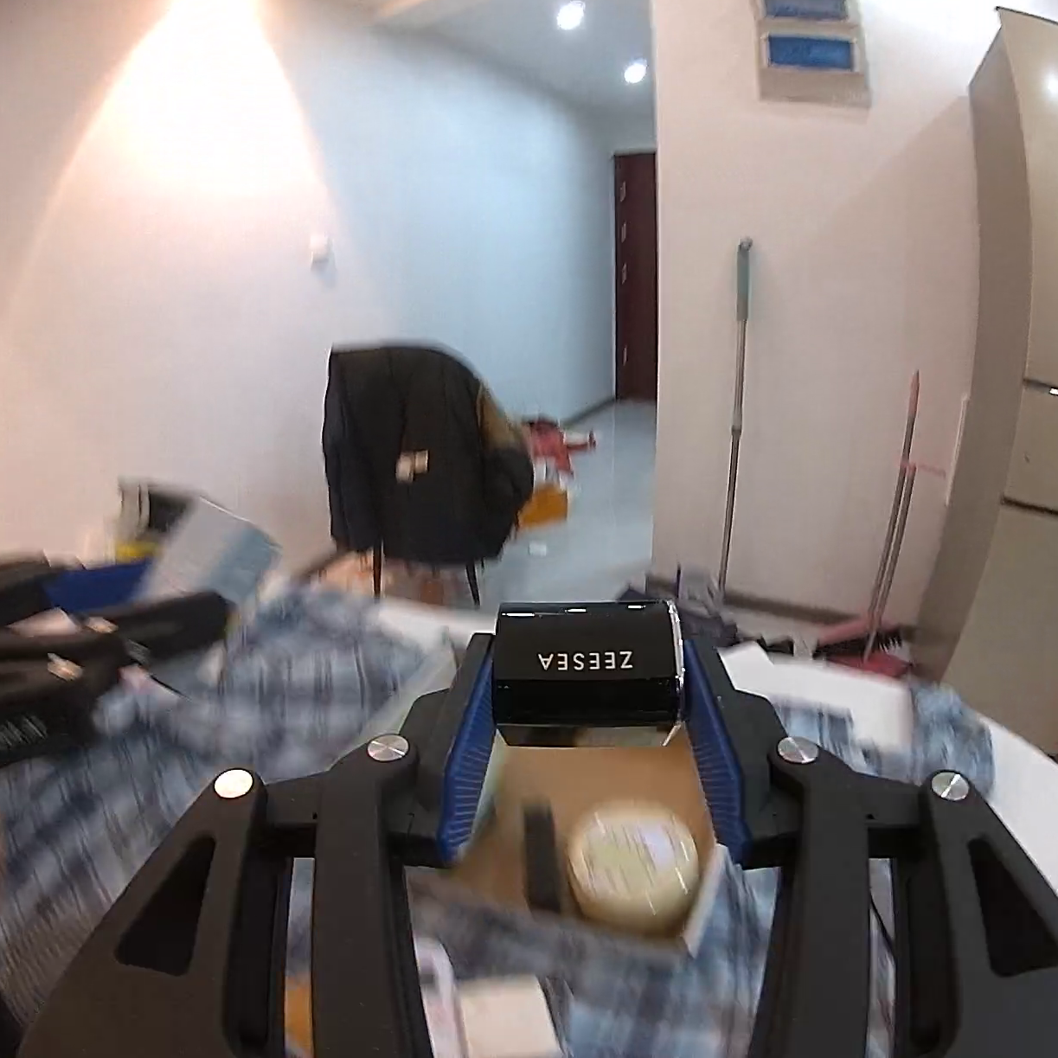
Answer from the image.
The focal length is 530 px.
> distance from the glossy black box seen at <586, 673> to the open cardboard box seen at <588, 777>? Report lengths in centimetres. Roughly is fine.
29
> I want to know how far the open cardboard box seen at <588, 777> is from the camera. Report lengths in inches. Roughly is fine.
14
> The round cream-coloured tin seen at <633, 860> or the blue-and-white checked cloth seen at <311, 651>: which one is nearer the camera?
round cream-coloured tin
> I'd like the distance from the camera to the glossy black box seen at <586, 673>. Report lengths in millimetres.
108
